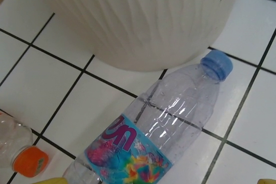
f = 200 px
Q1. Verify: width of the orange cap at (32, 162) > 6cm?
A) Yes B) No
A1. B

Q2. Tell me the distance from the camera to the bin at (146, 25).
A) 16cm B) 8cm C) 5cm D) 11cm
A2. A

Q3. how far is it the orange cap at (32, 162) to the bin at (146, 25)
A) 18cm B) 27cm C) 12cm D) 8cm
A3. A

